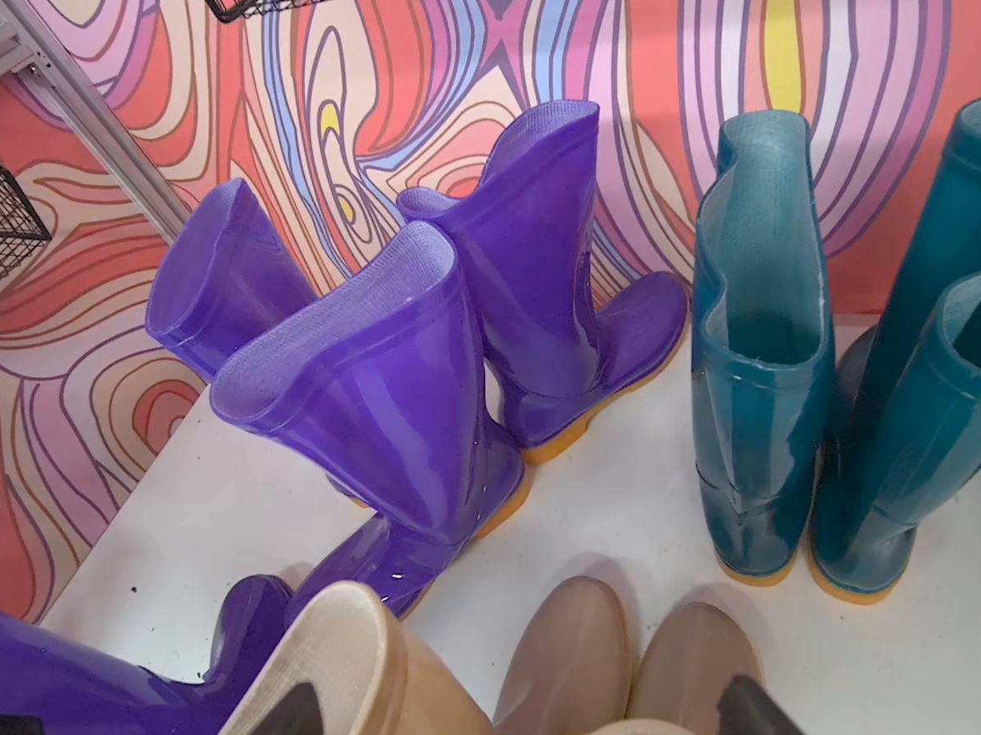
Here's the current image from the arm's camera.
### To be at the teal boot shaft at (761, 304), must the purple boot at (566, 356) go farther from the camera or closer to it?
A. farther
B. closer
B

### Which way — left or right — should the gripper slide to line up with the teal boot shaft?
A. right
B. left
A

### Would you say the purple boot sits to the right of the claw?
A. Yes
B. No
A

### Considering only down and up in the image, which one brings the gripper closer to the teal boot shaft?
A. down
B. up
B

